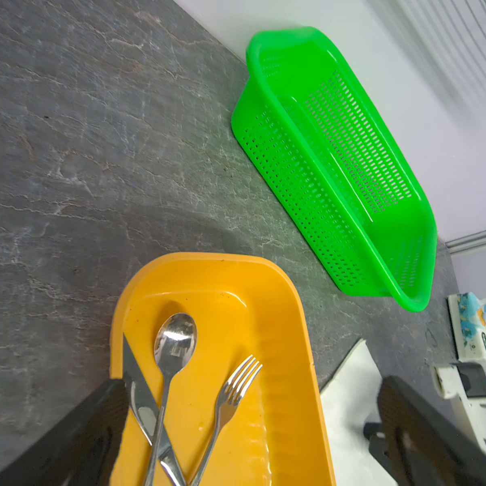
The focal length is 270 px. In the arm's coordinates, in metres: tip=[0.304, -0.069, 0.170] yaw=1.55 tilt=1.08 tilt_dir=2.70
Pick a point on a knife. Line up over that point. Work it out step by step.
Knife: pixel (140, 399)
Going straight down, the gripper lands at: (117, 391)
Error right in the image ≈ 0.017 m
Error up in the image ≈ -0.006 m
Image right, in the arm's axes = (cos(yaw), sin(yaw)) = (cos(1.55), sin(1.55)) = (0.021, 1.000)
Image up, in the arm's axes = (-sin(yaw), cos(yaw)) = (-1.000, 0.021)
Move = error right · image right + error up · image up = 0.017 · (0.021, 1.000) + (-0.006) · (-1.000, 0.021) = (0.006, 0.017) m
New position = tip + move = (0.304, -0.069) + (0.006, 0.017) = (0.310, -0.052) m
Length of the move = √(0.006² + 0.017²) = 0.018 m
Lined up to begin with (within 0.02 m)? 0.018 < 0.02, so yes
